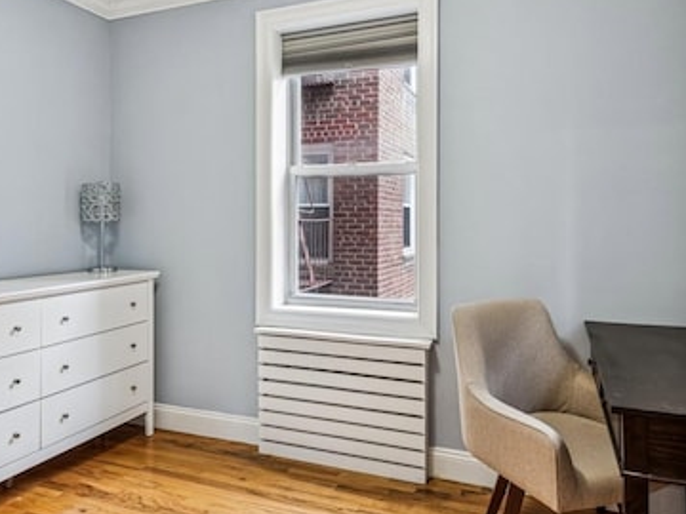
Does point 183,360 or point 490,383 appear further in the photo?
point 183,360

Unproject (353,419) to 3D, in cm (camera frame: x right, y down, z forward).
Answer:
(4, 78, 275)

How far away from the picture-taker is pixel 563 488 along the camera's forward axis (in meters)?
1.64

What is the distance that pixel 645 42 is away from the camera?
2349mm

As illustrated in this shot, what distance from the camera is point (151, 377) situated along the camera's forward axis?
3158 mm

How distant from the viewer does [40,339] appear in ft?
8.00

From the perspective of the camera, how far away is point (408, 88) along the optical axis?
286 cm

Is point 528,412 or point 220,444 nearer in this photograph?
point 528,412

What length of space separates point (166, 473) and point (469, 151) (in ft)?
6.92

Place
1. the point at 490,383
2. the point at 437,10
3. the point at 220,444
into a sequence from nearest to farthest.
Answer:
the point at 490,383 → the point at 437,10 → the point at 220,444

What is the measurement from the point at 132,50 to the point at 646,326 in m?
3.07

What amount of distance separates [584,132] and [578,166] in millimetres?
147

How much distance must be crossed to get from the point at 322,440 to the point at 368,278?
860 millimetres

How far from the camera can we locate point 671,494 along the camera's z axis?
240 centimetres

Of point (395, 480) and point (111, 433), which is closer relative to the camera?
point (395, 480)

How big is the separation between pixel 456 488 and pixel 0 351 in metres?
2.07

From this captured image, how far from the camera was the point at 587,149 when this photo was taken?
2.44 metres

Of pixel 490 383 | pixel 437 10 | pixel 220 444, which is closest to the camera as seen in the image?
pixel 490 383

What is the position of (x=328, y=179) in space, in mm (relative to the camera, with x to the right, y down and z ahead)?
(-88, -432, 3073)

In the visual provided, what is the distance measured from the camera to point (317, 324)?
2.89m

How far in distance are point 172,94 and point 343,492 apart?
232 cm

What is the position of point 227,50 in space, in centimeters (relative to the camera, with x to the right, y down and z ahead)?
(-65, -116, 303)

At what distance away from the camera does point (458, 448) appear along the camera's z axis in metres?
2.70
